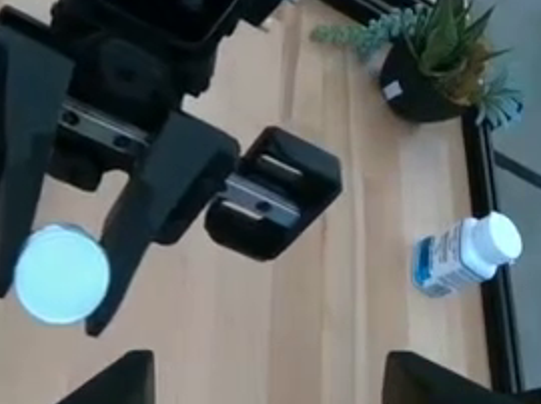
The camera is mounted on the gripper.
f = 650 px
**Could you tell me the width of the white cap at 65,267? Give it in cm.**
about 2.6 centimeters

